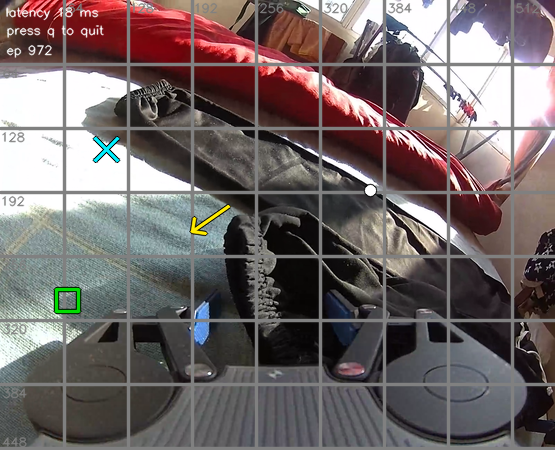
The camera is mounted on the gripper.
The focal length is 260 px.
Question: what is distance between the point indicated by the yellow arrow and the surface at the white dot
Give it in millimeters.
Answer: Around 325 mm

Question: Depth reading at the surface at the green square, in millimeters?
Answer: Around 102 mm

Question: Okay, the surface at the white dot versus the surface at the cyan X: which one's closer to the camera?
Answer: The surface at the cyan X

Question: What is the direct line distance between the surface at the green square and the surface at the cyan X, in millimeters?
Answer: Around 156 mm

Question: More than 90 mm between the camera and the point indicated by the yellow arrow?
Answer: Yes

